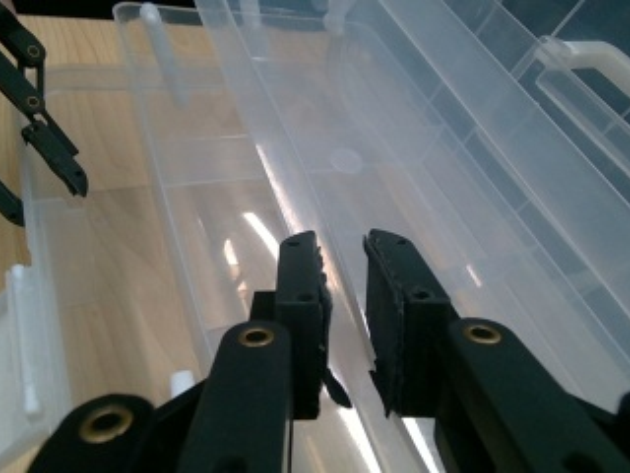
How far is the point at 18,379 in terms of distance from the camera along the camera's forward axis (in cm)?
14.7

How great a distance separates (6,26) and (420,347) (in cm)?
23.7

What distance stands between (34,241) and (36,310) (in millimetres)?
33

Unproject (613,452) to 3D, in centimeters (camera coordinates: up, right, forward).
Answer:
(-2.4, 3.3, 4.8)

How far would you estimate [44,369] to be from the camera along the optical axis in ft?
0.490

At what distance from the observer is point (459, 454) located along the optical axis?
6.8 centimetres

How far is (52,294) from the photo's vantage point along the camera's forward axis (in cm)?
17.2

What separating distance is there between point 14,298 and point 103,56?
1.113 ft

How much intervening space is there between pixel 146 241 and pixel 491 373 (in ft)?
0.942

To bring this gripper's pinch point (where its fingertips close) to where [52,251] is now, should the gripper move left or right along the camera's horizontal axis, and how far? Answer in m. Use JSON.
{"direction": "left", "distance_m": 0.122}

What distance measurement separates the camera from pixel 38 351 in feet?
0.499

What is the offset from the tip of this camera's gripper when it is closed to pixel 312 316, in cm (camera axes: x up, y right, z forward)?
(-0.8, -0.7, -3.5)

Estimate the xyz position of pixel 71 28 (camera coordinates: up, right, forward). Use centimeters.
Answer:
(21.2, -24.8, 42.7)

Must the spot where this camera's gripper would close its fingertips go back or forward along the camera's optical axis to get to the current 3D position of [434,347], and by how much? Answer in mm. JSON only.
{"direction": "back", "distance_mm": 37}

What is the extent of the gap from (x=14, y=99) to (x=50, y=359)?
0.127 metres

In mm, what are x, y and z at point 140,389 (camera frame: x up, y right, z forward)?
(-90, -102, 248)

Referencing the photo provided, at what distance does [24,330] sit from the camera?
15.6cm

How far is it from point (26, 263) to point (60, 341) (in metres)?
0.141

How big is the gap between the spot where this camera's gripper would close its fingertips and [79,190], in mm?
166

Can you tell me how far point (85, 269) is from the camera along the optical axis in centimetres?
28.1

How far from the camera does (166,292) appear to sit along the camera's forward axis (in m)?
0.288

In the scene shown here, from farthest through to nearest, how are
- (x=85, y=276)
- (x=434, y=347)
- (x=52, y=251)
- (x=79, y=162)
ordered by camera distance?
(x=79, y=162) → (x=85, y=276) → (x=52, y=251) → (x=434, y=347)

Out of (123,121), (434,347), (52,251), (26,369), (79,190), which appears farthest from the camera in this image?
(123,121)

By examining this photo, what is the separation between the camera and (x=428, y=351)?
3.04 inches

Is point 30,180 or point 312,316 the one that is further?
point 30,180

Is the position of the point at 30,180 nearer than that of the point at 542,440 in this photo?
No

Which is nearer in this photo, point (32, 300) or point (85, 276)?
point (32, 300)
